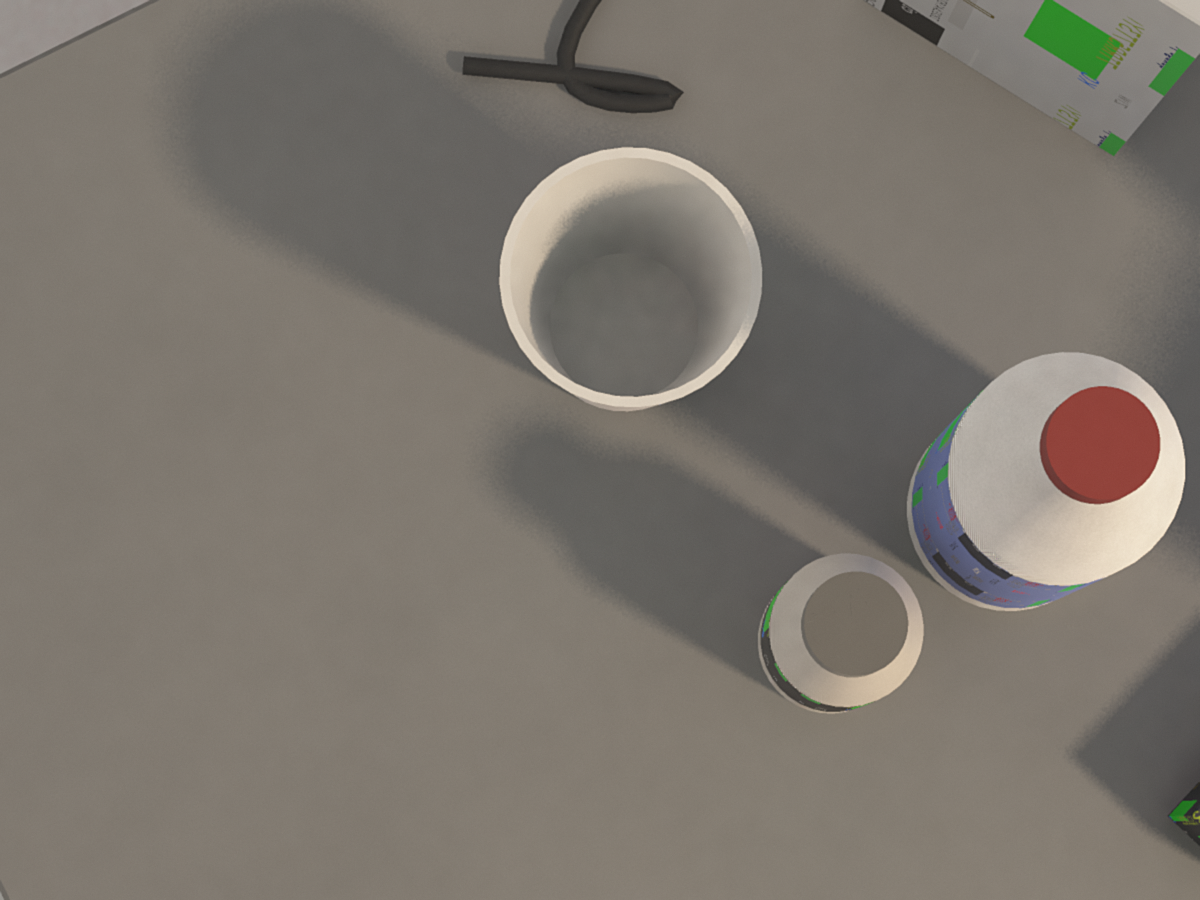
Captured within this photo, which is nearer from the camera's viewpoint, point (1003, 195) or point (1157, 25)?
point (1157, 25)

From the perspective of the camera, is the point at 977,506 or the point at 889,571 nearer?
the point at 977,506

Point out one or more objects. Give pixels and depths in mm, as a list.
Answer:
- bottle [840, 634]: 990 mm

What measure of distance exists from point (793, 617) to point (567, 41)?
0.697 ft

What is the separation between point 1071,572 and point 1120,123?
179 millimetres

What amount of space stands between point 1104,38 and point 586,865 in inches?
11.88

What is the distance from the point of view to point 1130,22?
3.180 ft

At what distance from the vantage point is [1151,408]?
0.949 meters

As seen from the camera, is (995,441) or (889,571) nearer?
(995,441)

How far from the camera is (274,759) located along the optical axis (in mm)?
1081

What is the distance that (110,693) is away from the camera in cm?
108.2

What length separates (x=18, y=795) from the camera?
1.079 m

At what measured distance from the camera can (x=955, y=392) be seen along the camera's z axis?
109.7cm

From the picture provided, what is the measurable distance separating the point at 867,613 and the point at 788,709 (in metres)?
0.101

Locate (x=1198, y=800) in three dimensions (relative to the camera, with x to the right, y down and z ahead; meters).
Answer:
(0.183, 0.107, 1.053)

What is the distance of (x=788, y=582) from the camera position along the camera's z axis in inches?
40.20

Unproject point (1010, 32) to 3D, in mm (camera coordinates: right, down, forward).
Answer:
(124, -127, 1046)

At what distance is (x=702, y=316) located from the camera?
3.558ft
